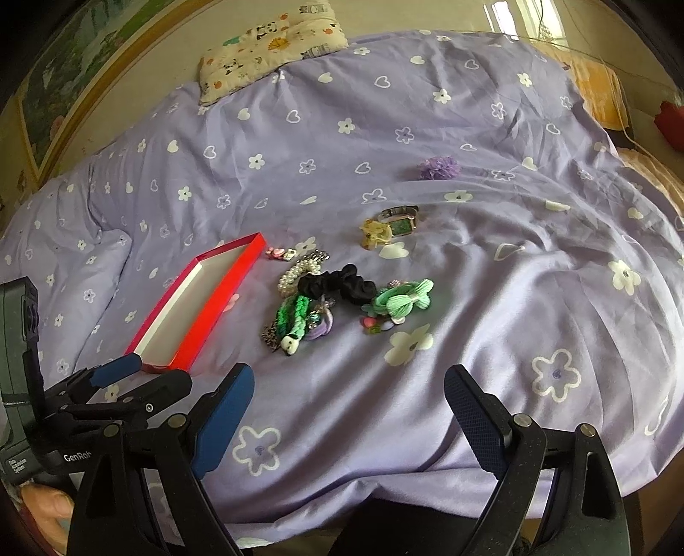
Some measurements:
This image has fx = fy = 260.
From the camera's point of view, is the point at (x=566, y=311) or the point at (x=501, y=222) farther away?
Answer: I'd go with the point at (x=501, y=222).
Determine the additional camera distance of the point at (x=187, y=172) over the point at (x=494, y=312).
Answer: The point at (x=187, y=172) is farther by 0.404 m.
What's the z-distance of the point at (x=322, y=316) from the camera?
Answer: Looks like 0.246 m.
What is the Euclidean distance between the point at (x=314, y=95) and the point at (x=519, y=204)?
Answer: The distance is about 0.547 m.
